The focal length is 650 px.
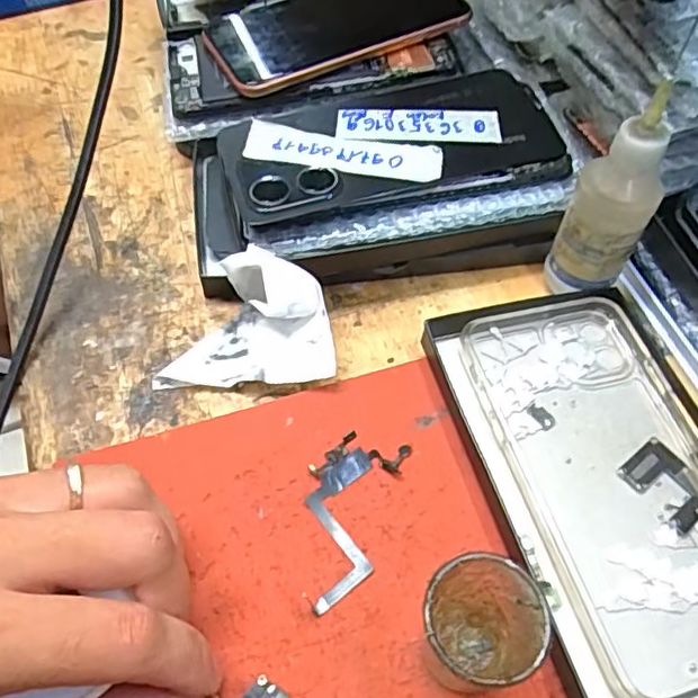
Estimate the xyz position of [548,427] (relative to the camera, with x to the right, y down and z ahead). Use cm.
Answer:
(8.4, 3.3, 27.3)

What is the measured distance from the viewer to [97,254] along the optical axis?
0.335 m

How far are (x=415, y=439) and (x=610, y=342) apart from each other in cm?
10.5

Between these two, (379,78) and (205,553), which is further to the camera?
(379,78)

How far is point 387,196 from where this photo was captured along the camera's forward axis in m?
0.305

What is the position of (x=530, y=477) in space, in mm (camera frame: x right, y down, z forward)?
(73, 52, 260)

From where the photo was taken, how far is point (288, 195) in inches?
11.70

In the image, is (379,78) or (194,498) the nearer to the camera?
(194,498)

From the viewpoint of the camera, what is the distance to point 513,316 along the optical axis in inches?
11.63

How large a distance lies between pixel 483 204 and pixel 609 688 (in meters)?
0.206

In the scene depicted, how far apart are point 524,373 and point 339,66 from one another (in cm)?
19.9

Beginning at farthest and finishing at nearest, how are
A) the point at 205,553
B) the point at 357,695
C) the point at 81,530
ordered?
the point at 205,553 → the point at 357,695 → the point at 81,530

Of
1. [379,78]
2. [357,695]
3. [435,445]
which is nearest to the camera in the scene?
[357,695]

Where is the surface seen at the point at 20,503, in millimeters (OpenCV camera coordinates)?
(-99, 47, 195)

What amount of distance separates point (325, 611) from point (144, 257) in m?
0.198

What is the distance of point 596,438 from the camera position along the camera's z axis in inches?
10.67

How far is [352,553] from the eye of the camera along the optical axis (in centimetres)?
24.6

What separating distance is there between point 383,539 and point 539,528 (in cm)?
6.0

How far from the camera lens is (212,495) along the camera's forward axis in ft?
0.847

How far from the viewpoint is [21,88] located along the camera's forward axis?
404mm

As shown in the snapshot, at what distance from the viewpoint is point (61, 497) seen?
0.200 m

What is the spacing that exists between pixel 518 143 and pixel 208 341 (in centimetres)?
17.5
